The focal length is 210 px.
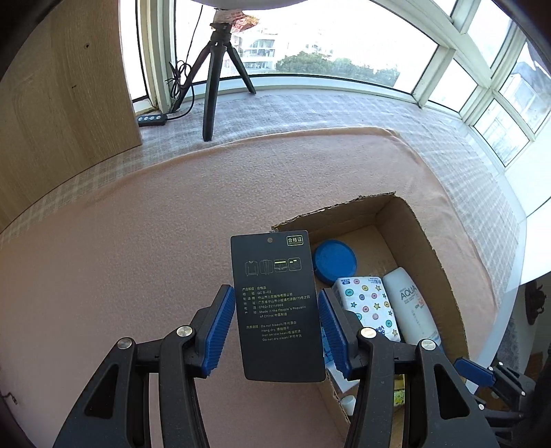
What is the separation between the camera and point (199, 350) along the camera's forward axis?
0.068m

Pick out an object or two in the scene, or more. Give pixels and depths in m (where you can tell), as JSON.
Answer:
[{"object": "black tripod", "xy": [215, 79], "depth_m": 0.248}, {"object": "black garment tag", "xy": [277, 307], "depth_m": 0.121}, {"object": "cable remote", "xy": [153, 119]}, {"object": "wooden panel", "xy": [61, 103]}, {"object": "pink cloth", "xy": [121, 241], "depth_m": 0.209}, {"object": "cardboard box", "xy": [434, 255], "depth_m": 0.195}]

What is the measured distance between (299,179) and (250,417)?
29.9cm

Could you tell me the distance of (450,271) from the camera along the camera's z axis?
26.8 centimetres

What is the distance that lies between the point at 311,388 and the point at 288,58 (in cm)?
62.7

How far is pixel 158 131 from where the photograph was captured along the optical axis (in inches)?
11.93

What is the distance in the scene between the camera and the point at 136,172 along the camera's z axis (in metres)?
0.253

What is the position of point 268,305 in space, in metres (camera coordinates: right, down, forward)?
(-0.005, 0.041, 0.121)

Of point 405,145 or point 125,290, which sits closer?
point 125,290

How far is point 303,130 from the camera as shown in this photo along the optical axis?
33.8 cm

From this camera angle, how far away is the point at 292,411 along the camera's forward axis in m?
0.161

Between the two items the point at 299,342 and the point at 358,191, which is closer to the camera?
the point at 299,342

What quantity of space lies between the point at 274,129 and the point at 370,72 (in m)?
0.483

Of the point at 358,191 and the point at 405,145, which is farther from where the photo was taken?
the point at 405,145

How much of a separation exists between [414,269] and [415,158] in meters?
0.303

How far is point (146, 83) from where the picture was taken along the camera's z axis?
28.6cm

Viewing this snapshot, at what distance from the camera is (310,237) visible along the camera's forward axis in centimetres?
22.7

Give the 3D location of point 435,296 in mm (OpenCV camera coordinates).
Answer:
(192, 73, 196)
